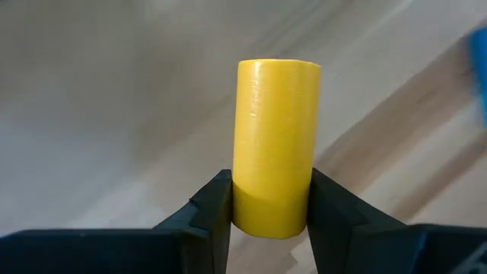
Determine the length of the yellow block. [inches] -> It measures roughly 2.3in.
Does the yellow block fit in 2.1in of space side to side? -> Yes
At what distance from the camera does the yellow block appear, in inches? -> The camera is 3.1in from the yellow block.
